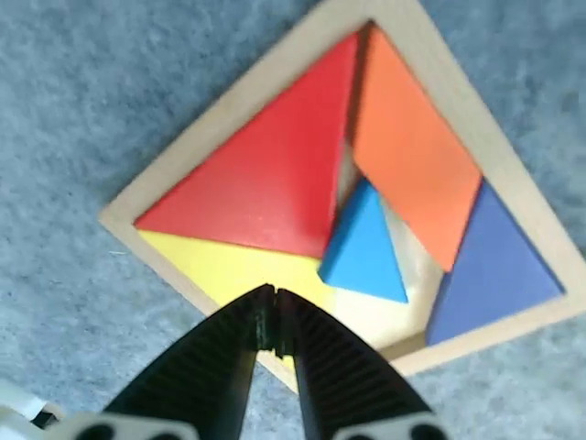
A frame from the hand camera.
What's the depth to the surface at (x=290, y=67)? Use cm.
10.7 cm
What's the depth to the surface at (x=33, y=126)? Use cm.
14.0 cm
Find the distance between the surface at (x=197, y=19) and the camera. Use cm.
11.3 cm
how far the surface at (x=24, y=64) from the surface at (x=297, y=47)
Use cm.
8.9 cm
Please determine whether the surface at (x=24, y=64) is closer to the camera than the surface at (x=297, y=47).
No
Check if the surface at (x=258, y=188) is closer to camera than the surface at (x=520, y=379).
Yes
